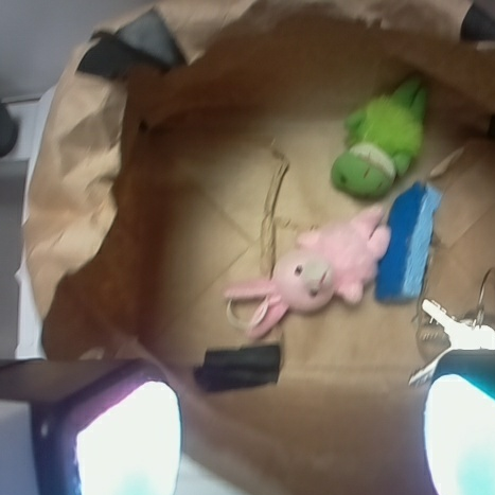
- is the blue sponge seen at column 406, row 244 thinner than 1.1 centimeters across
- No
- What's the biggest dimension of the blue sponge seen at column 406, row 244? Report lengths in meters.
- 0.077 meters
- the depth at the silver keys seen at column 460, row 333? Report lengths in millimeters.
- 228 millimeters
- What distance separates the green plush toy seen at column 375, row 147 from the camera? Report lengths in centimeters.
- 21.7 centimeters
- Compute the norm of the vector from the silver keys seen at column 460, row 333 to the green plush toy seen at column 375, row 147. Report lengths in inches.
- 5.3 inches
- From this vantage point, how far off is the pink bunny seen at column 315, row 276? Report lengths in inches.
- 7.7 inches
